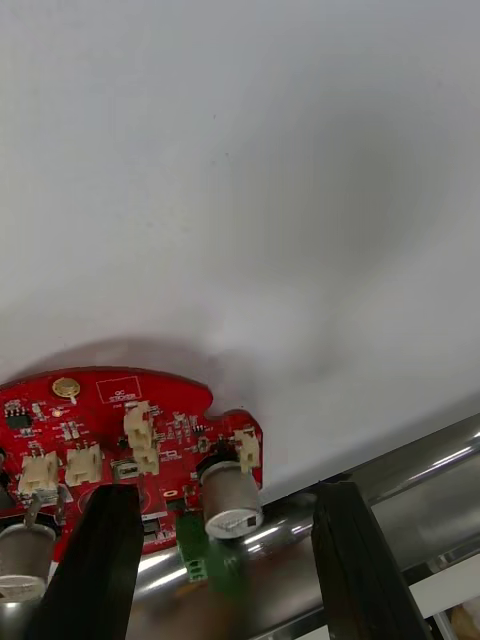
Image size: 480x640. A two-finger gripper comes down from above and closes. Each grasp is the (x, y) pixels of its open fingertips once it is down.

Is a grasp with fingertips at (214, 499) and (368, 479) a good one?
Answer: No

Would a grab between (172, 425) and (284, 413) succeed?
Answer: No

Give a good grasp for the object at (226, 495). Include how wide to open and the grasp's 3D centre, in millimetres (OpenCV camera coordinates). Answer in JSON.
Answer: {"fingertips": [[131, 491], [309, 470]], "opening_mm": 54, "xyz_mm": [-1, 50, 116]}

